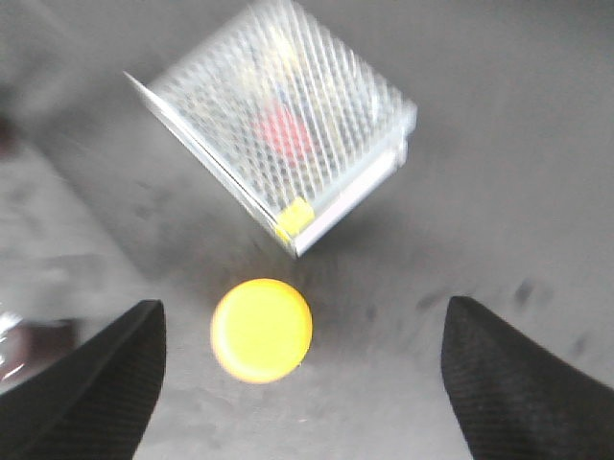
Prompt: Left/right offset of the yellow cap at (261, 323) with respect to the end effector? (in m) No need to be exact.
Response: 0.02 m left

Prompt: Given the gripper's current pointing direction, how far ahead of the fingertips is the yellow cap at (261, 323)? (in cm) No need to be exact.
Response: 6 cm

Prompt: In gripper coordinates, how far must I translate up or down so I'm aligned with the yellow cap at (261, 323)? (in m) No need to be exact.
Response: 0.04 m down

